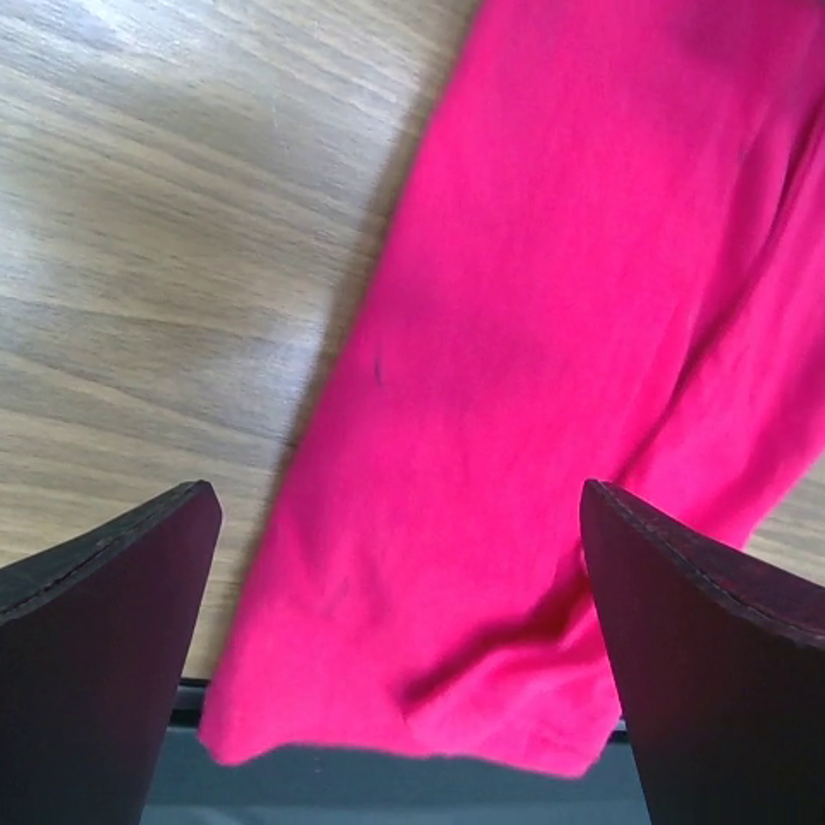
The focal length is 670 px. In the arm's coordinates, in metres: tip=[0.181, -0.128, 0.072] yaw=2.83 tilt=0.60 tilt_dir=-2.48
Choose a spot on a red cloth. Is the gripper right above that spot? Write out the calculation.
Red cloth: pixel (678, 215)
Going straight down, the gripper lands at: (330, 400)
Error right in the picture ≈ 0.117 m
Error up in the picture ≈ 0.049 m
Picture right, in the arm's axes = (cos(yaw), sin(yaw)) = (cos(2.83), sin(2.83)) = (-0.952, 0.307)
Picture up, in the arm's axes = (-sin(yaw), cos(yaw)) = (-0.307, -0.952)
Move = error right × picture right + error up × picture up = 0.117 × (-0.952, 0.307) + 0.049 × (-0.307, -0.952) = (-0.126, -0.011) m
Goal = tip + move = (0.181, -0.128) + (-0.126, -0.011) = (0.055, -0.139) m
Distance to move = √((-0.126)² + (-0.011)²) = 0.126 m
Lined up (within 0.02 m)? 0.126 ≥ 0.02, so no
